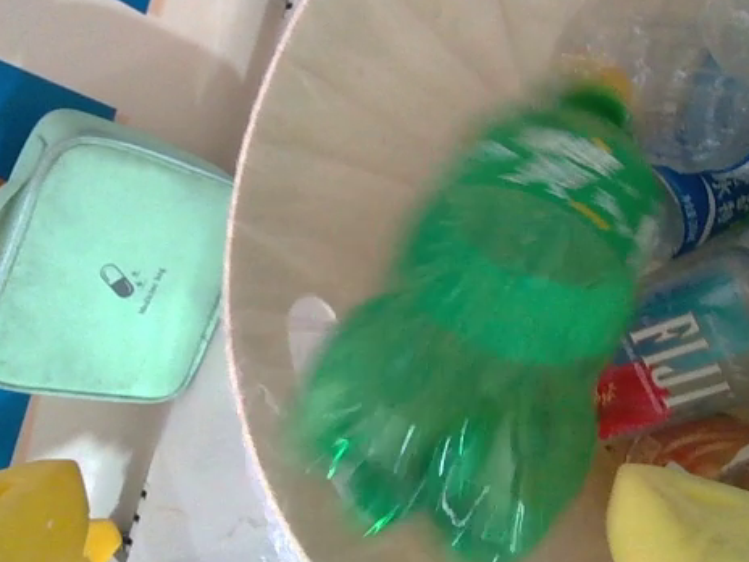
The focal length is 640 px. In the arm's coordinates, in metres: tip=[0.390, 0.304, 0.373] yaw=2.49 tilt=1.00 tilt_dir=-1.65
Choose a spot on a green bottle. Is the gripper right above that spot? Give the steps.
Green bottle: pixel (504, 317)
Going straight down, the gripper lands at: (557, 488)
Error right in the image ≈ -0.006 m
Error up in the image ≈ 0.041 m
Image right, in the arm's axes = (cos(yaw), sin(yaw)) = (cos(2.49), sin(2.49)) = (-0.795, 0.606)
Image up, in the arm's axes = (-sin(yaw), cos(yaw)) = (-0.606, -0.795)
Move = error right * image right + error up * image up = -0.006 * (-0.795, 0.606) + 0.041 * (-0.606, -0.795) = (-0.020, -0.036) m
New position = tip + move = (0.390, 0.304) + (-0.020, -0.036) = (0.370, 0.268) m
Distance to move = sqrt((-0.020)^2 + (-0.036)^2) = 0.041 m
Lined up (within 0.02 m)? 0.041 >= 0.02, so no
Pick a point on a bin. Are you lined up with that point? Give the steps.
Bin: pixel (249, 202)
Going straight down, the gripper lands at: (557, 488)
Error right in the image ≈ -0.092 m
Error up in the image ≈ 0.093 m
Image right, in the arm's axes = (cos(yaw), sin(yaw)) = (cos(2.49), sin(2.49)) = (-0.795, 0.606)
Image up, in the arm's axes = (-sin(yaw), cos(yaw)) = (-0.606, -0.795)
Move = error right * image right + error up * image up = -0.092 * (-0.795, 0.606) + 0.093 * (-0.606, -0.795) = (0.017, -0.130) m
New position = tip + move = (0.390, 0.304) + (0.017, -0.130) = (0.407, 0.174) m
Distance to move = sqrt(0.017^2 + (-0.130)^2) = 0.131 m
Lined up (within 0.02 m)? 0.131 >= 0.02, so no
